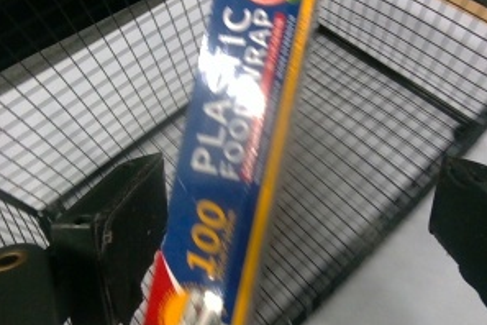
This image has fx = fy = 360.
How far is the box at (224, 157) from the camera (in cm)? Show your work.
Physical size ≈ 5.1 cm
Opposite edges: (180, 148), (279, 169)
Size in pixels = √((279 − 180)² + (169 − 148)²) = 101 px
Depth = focal length × physical size / size in pixels = 360 × 5.1 / 101 = 18.2 cm
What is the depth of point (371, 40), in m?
0.350
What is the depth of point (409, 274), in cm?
24.9
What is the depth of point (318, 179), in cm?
29.0
